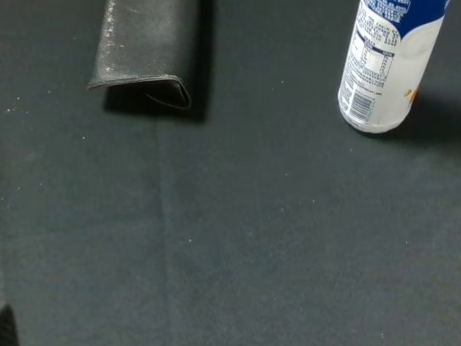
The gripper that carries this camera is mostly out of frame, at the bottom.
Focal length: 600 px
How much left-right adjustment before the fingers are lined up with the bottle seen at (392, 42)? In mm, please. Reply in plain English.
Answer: The arm's lateral step to align the jaws with the bottle seen at (392, 42) is 84 mm to the right.
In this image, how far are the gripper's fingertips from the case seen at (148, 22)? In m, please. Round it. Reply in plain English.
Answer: Straight-line range from the fingertips to the case seen at (148, 22): 0.35 m.
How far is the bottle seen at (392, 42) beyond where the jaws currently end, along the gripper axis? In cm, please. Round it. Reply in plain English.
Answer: The remaining forward travel before the fingers are even with the bottle seen at (392, 42) is 25 cm.
